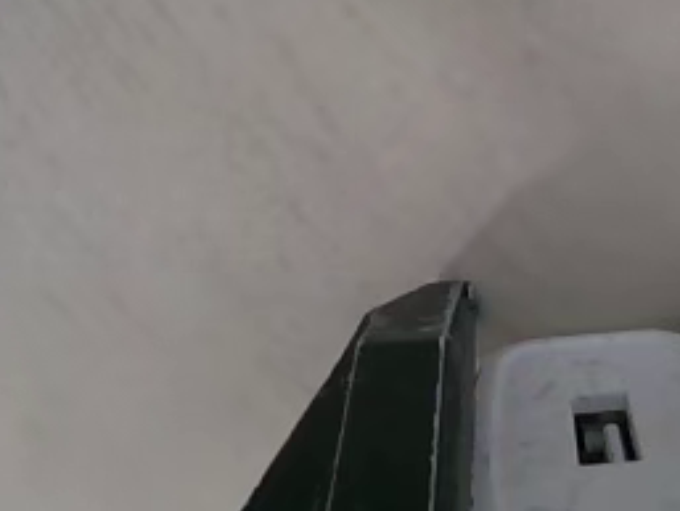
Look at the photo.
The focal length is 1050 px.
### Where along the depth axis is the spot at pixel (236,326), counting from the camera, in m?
0.112 m

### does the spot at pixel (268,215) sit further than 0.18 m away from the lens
no

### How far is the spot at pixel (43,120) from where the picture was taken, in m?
0.106 m

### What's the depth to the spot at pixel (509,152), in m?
0.099 m

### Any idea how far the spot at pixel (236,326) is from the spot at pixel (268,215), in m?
0.013 m

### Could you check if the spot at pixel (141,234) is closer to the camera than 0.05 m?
no

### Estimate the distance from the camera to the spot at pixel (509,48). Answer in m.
0.095 m

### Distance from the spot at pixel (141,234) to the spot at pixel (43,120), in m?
0.014 m

